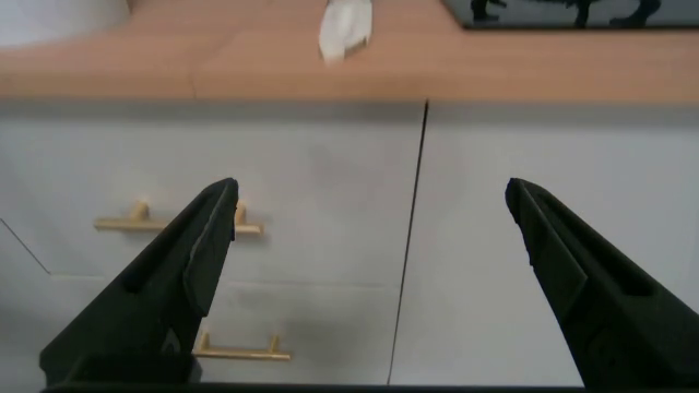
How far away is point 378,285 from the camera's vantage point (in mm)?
380

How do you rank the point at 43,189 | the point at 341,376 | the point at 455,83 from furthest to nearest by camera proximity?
the point at 341,376 → the point at 43,189 → the point at 455,83

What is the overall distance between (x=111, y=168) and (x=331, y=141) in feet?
0.549

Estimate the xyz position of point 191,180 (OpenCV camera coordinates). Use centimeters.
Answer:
(-11.7, -1.0, 27.3)

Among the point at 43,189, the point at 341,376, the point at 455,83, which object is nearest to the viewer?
the point at 455,83

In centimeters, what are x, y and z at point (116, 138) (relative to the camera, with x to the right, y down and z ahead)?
(-15.8, -3.8, 24.7)

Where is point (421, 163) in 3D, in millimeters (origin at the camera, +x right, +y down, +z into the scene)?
(55, -22, 261)

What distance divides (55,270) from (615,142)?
520 millimetres

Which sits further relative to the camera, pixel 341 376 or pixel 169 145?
pixel 341 376

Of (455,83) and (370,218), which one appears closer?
(455,83)

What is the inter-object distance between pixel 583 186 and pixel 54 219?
0.445 meters

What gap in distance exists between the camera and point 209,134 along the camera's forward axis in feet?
0.797

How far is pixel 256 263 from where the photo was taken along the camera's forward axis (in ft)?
1.151

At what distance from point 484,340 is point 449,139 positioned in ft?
1.160

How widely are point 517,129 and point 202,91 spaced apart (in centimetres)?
20.5

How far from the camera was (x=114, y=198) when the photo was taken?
0.289 meters

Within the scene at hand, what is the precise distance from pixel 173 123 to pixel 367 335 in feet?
1.168

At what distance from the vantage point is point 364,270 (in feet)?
1.175

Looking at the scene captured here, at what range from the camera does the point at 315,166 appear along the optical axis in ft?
0.859

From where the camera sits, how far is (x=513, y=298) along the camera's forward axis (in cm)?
40.4

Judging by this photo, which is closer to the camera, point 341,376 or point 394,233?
point 394,233

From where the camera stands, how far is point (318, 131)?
0.787 ft

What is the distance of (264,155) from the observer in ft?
0.835
